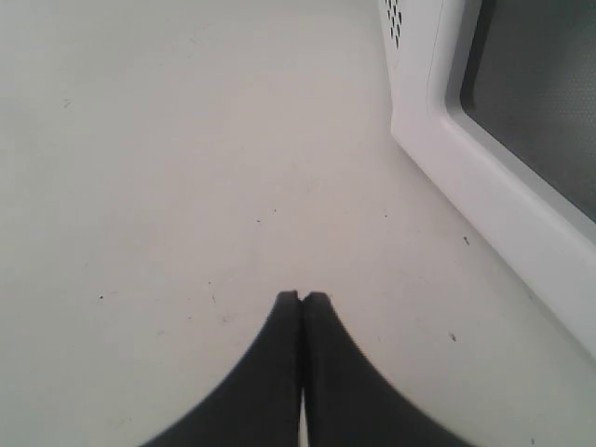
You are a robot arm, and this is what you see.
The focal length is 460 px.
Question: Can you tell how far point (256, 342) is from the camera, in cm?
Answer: 9.0 centimeters

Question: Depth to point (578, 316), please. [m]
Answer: 0.234 meters

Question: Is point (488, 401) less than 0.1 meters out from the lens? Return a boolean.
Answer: false

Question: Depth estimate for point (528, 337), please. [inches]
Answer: 10.0 inches

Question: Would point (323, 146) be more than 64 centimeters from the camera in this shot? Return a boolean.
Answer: false

